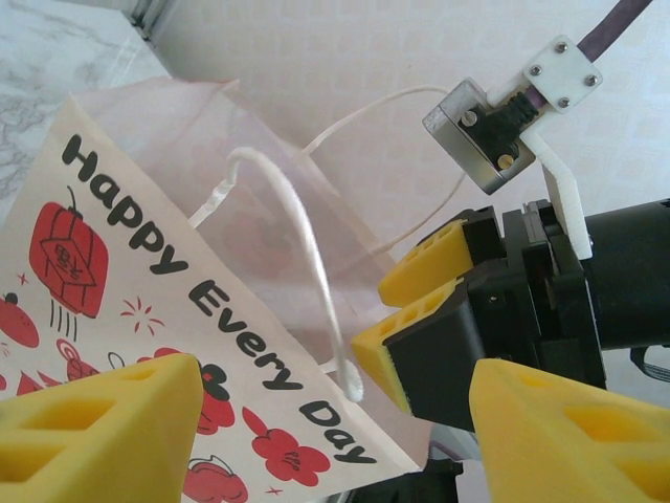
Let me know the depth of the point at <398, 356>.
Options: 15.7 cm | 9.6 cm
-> 15.7 cm
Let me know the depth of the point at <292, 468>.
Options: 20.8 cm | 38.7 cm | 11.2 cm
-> 20.8 cm
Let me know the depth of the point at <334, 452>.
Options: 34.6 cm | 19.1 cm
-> 19.1 cm
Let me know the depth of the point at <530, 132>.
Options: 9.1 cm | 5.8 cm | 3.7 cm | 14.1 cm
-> 14.1 cm
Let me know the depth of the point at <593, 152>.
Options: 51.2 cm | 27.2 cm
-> 51.2 cm
